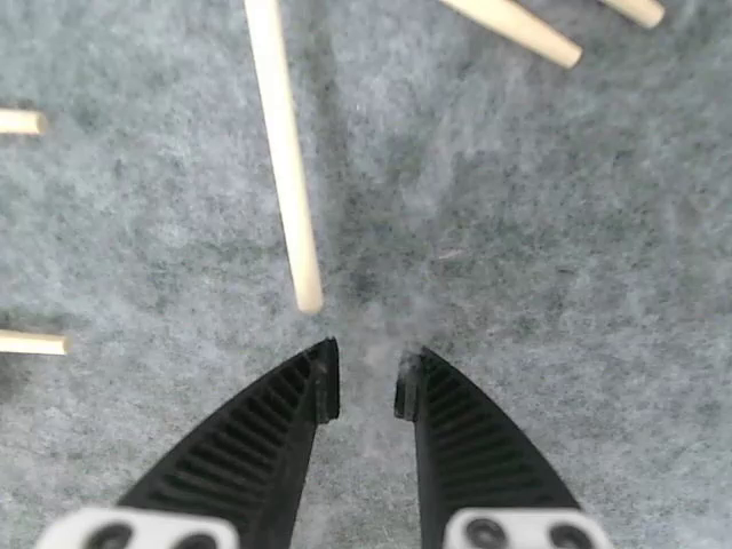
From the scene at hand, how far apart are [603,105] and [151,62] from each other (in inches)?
3.59

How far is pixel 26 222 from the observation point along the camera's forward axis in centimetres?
11.8

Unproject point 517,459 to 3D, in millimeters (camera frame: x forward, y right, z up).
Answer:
(90, 24, -32)

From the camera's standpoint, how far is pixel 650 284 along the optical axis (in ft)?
0.392

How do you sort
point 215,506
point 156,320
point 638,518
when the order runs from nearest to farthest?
point 215,506 → point 156,320 → point 638,518

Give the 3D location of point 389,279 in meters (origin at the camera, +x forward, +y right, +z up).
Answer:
(0.121, 0.003, -0.001)

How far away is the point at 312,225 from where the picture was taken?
0.384ft

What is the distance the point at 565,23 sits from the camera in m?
0.098

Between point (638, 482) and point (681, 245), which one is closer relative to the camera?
point (681, 245)

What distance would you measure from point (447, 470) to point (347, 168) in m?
0.064

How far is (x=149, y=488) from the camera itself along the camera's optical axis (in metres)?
0.082

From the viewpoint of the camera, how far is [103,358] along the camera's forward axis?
0.133m

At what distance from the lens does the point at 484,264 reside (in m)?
0.119

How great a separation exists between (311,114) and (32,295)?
0.082m

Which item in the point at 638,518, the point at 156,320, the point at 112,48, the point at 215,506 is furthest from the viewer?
the point at 638,518

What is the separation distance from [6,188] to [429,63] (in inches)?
3.81

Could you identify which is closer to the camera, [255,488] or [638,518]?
[255,488]

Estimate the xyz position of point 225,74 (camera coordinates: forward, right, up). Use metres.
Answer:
(0.105, -0.031, 0.041)

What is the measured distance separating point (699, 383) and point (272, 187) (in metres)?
0.116

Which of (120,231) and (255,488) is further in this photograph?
(120,231)

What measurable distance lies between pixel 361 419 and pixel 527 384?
44 mm

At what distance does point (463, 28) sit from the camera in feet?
0.326

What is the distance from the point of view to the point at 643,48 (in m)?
0.099
